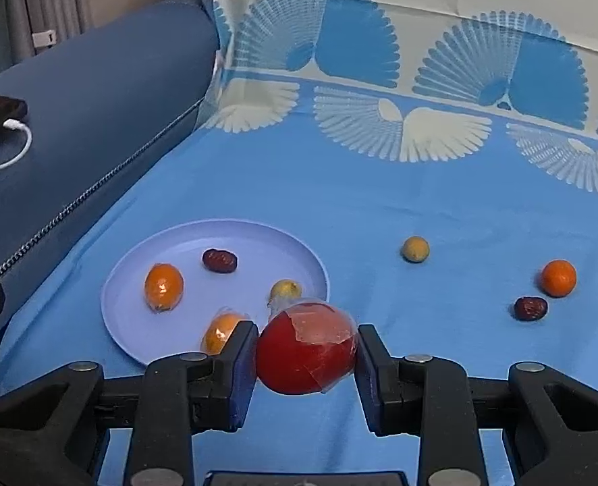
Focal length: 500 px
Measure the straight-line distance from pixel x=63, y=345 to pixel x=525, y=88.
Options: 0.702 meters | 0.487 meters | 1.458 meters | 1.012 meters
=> 0.702 meters
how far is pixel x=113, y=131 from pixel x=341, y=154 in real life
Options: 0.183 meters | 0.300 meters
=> 0.300 meters
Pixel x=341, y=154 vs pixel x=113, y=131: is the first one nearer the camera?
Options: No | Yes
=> No
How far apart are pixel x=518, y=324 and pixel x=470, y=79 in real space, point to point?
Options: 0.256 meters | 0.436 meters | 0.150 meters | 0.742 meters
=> 0.436 meters
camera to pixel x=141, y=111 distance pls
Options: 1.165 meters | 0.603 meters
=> 0.603 meters
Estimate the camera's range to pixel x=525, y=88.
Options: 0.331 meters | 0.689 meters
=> 0.689 meters
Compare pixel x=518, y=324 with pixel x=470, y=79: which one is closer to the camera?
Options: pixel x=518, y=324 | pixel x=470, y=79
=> pixel x=518, y=324
